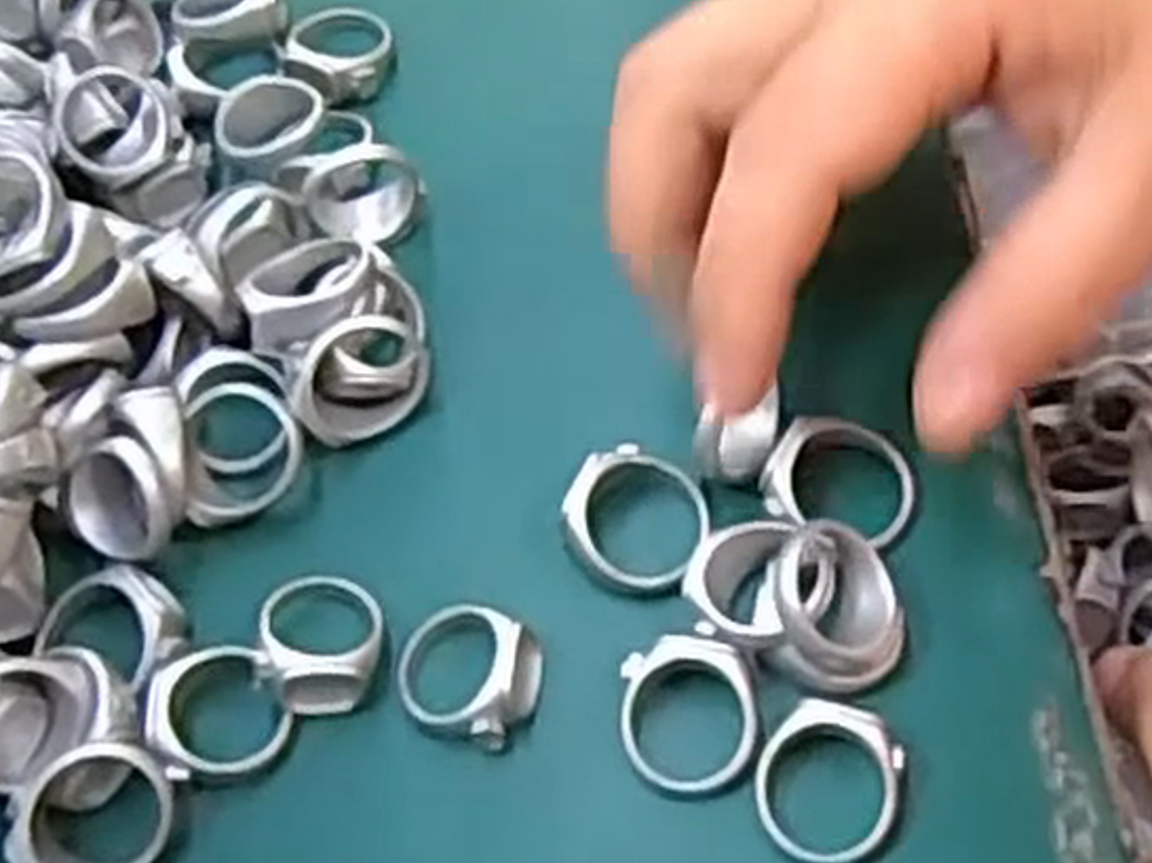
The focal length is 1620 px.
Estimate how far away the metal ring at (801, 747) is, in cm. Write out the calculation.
Edges: (827, 698), (827, 862)
Physical size ≈ 2.7 cm
Size in the image = 862 - 698 = 164 px
Depth = focal length * physical size / size in the image = 1620 * 2.7 / 164 = 26.7 cm
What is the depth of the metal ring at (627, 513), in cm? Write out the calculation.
Edges: (635, 445), (635, 600)
Physical size ≈ 2.7 cm
Size in the image = 600 - 445 = 155 px
Depth = focal length * physical size / size in the image = 1620 * 2.7 / 155 = 28.2 cm
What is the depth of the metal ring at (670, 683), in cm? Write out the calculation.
Edges: (689, 633), (689, 802)
Physical size ≈ 2.7 cm
Size in the image = 802 - 633 = 169 px
Depth = focal length * physical size / size in the image = 1620 * 2.7 / 169 = 25.9 cm
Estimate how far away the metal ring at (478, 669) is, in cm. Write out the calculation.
Edges: (395, 677), (543, 677)
Physical size ≈ 2.5 cm
Size in the image = 543 - 395 = 148 px
Depth = focal length * physical size / size in the image = 1620 * 2.5 / 148 = 27.4 cm
